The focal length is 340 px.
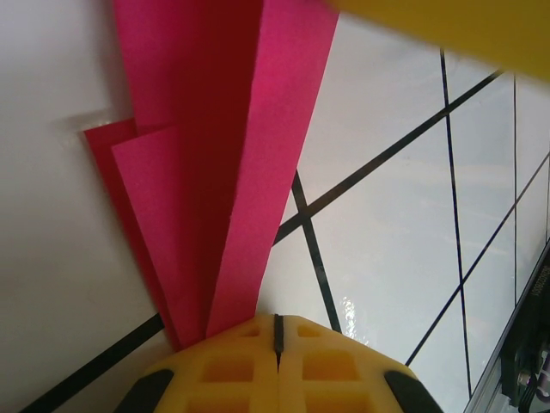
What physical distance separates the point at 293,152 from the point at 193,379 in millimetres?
50

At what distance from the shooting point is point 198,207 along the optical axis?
0.074 meters

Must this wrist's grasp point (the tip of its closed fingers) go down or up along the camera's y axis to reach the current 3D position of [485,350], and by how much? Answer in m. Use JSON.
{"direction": "down", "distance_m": 0.068}

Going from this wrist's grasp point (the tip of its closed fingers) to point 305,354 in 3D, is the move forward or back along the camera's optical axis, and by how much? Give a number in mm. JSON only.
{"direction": "back", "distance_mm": 24}

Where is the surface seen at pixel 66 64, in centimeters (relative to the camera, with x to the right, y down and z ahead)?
(-3.5, -2.4, 5.7)

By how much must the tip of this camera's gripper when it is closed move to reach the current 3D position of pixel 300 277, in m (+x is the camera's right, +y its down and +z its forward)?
(0.007, -0.014, 0.008)

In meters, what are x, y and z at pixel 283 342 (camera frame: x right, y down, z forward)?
(0.002, 0.029, 0.074)

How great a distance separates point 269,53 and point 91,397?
74 millimetres

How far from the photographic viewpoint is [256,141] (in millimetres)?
69

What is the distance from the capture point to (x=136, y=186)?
0.065 metres

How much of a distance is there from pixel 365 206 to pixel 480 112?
0.112 m

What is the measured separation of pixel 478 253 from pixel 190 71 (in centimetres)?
20.7

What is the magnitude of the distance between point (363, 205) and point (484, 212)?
129 mm

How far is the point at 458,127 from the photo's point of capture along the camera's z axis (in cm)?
16.4

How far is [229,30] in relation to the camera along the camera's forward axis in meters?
0.063

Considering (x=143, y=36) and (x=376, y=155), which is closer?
(x=143, y=36)

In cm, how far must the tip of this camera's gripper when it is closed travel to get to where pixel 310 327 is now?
1.5

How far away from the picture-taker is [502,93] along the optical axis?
200 mm

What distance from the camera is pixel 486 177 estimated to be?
199 millimetres

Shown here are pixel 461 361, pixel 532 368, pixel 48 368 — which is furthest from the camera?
pixel 532 368

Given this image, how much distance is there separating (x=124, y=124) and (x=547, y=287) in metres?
0.395

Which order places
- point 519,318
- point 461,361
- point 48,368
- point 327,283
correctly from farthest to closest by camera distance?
point 519,318, point 461,361, point 327,283, point 48,368

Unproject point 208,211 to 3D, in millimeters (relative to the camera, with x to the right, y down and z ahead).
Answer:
(-14, 1, 74)

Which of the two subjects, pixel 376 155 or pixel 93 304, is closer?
pixel 93 304

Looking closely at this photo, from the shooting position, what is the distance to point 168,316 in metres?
0.074

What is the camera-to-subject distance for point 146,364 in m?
0.073

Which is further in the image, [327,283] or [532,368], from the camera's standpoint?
[532,368]
